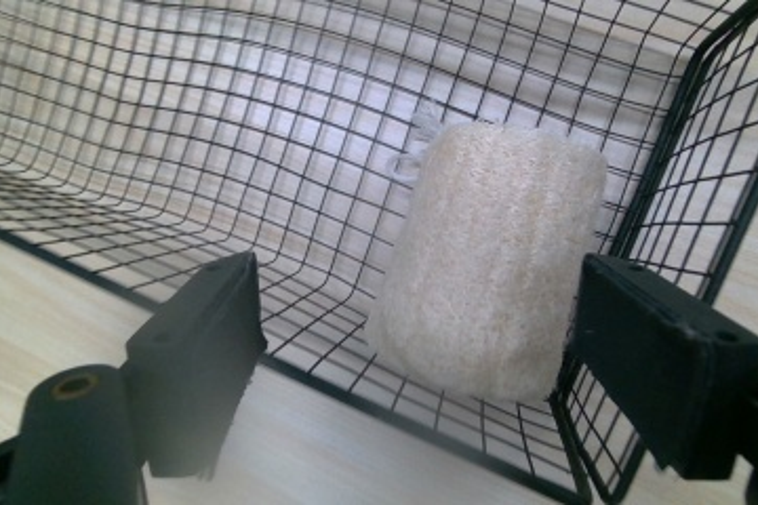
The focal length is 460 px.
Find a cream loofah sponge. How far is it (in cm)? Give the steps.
Pixel: (489, 261)
Edge pixels: (458, 393), (515, 126)
Apparent size = √((515 - 458)² + (393 - 126)²) = 273 px
Physical size ≈ 7.9 cm
Depth = focal length × physical size / apparent size = 460 × 7.9 / 273 = 13.3 cm
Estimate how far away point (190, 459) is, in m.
0.07
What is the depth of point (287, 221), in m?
0.21
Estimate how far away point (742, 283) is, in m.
0.17
